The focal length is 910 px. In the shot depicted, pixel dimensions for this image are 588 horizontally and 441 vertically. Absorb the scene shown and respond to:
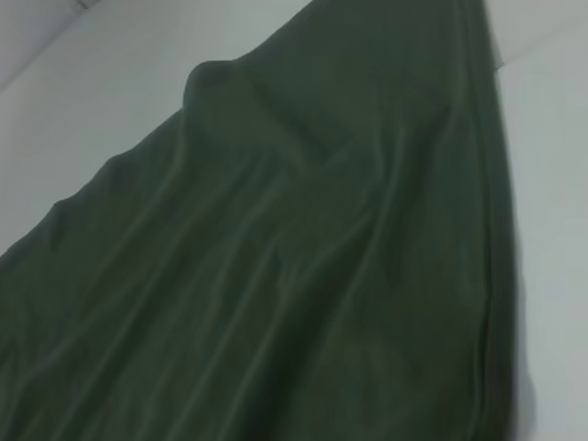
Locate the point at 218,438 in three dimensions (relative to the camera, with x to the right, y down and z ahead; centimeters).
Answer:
(-3.1, 9.1, 37.9)

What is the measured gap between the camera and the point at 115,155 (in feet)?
2.368

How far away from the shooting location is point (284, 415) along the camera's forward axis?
0.367 meters

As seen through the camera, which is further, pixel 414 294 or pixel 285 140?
pixel 285 140

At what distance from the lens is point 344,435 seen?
33.3 centimetres

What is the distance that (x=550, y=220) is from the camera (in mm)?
327

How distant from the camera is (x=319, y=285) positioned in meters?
0.401

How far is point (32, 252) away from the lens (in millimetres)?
717

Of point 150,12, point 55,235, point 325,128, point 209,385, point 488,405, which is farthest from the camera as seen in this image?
point 150,12

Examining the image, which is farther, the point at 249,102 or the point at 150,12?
the point at 150,12

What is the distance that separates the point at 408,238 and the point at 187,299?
161 mm

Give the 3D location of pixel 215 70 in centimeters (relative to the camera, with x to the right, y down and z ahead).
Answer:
(-5.3, -10.1, 62.8)

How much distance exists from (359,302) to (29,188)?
54.4cm

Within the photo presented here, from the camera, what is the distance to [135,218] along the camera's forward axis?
61.3 cm

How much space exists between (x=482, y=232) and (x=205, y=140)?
289 millimetres

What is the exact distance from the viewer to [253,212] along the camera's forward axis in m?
0.492

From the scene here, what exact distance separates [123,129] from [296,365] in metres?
0.411

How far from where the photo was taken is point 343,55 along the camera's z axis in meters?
0.524

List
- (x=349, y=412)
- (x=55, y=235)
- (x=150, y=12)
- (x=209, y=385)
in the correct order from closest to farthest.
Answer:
(x=349, y=412) < (x=209, y=385) < (x=55, y=235) < (x=150, y=12)

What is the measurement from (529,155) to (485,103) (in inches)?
1.86

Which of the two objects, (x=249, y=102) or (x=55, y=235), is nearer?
(x=249, y=102)

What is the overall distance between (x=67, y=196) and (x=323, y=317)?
0.415 meters

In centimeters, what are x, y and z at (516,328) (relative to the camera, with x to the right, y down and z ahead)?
(7.4, 3.6, 30.7)
